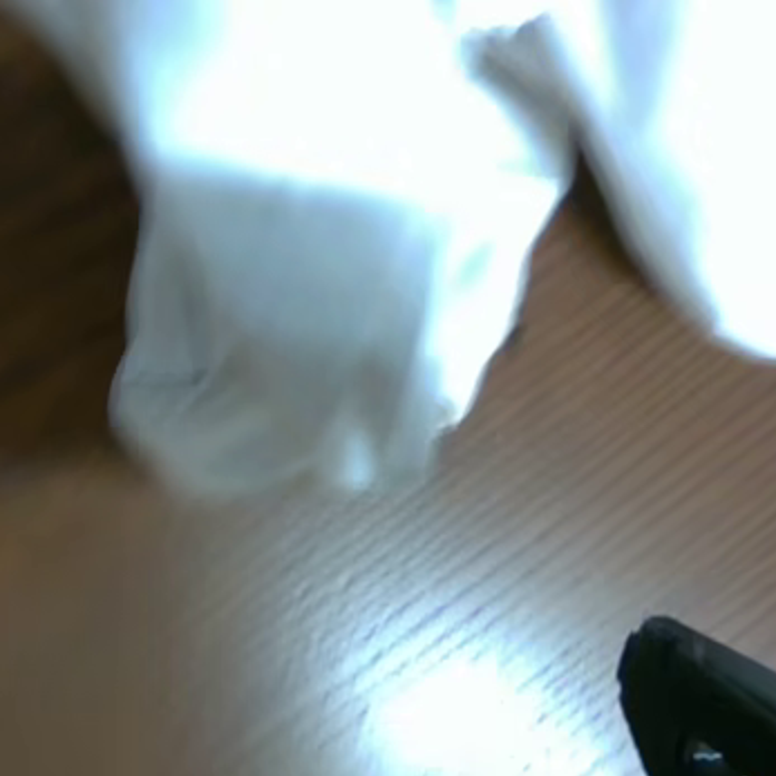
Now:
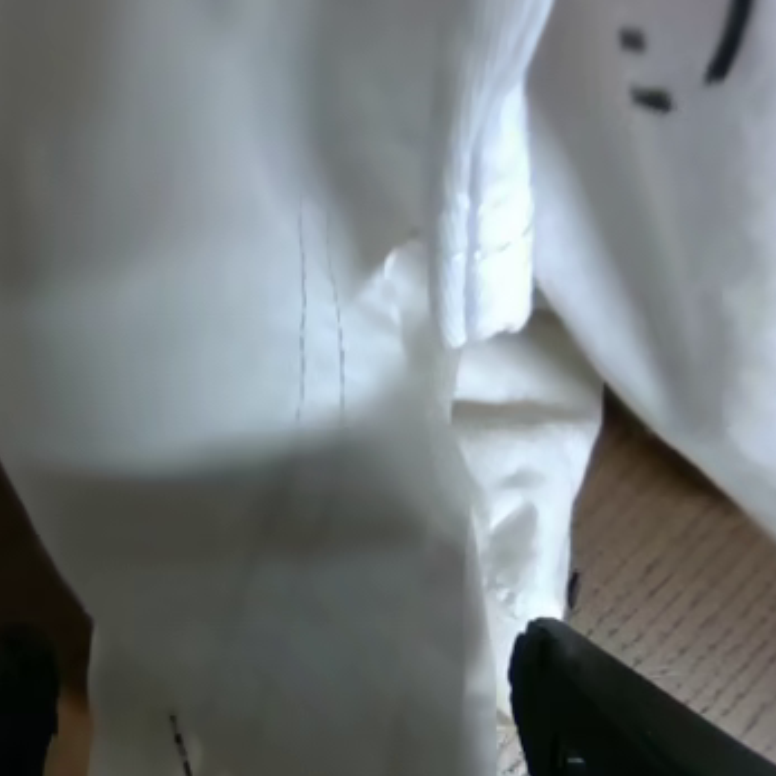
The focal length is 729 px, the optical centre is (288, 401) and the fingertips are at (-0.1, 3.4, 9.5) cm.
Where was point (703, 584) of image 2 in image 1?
[621, 350]
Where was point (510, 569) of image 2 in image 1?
[467, 289]
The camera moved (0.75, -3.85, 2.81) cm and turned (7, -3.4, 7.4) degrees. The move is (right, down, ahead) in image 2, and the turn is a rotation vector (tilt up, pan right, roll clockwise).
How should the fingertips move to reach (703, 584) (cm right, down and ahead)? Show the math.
Match in image 1: (621, 350)
Lens distortion: small
With the camera's turn undone = (621, 350) rotated by (-7, 3.4, -7.4) degrees = (669, 392)
Shift in y = 392 - 584 = -192 px
Pixels from centre = 392 - 401 = -9 px
Depth = (focal length * move down - pixels from centre * move ahead) / shift = (729 * (-3.85) - (-9) * 2.81) / (-192) = (-2806.65 - (-25.29)) / (-192) = -2781.36 / (-192) = 14.5 cm
Right of the camera = (x - centre x) * depth / focal length = (703 - 288) * 14.5 / 729 = 8.3 cm
Down from the camera = (y - centre y) * depth / focal length = (584 - 401) * 14.5 / 729 = 3.6 cm
From the fingertips = (right, down, depth) - fingertips = (8.3, 3.6, 14.5) - (-0.1, 3.4, 9.5) = (8.4, 0.2, 5.0) cm
Between the fingers? no
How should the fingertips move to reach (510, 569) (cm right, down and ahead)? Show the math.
Match in image 1: (467, 289)
Lens distortion: small
With the camera's turn undone = (467, 289) rotated by (-7, 3.4, -7.4) degrees = (500, 353)
Shift in y = 353 - 569 = -216 px
Pixels from centre = 353 - 401 = -48 px
Depth = (focal length * move down - pixels from centre * move ahead) / shift = (729 * (-3.85) - (-48) * 2.81) / (-216) = (-2806.65 - (-134.88)) / (-216) = -2671.77 / (-216) = 12.4 cm
Right of the camera = (x - centre x) * depth / focal length = (510 - 288) * 12.4 / 729 = 3.8 cm
Down from the camera = (y - centre y) * depth / focal length = (569 - 401) * 12.4 / 729 = 2.9 cm
From the fingertips = (right, down, depth) - fingertips = (3.8, 2.9, 12.4) - (-0.1, 3.4, 9.5) = (3.9, -0.5, 2.9) cm
Between the fingers? no
